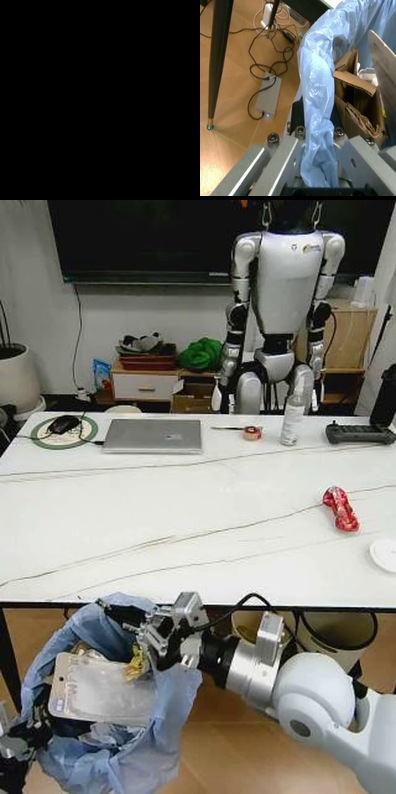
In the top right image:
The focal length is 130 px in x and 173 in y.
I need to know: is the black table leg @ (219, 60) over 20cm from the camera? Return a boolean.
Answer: True
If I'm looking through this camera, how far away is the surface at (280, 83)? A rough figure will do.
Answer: Approximately 105cm
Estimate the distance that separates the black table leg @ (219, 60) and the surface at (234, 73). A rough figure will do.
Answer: Approximately 52cm
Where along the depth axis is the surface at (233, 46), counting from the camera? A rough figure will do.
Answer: Approximately 106cm
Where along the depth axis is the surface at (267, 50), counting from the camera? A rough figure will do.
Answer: Approximately 119cm
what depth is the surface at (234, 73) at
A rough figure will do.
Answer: Approximately 97cm
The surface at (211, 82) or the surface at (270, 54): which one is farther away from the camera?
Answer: The surface at (270, 54)
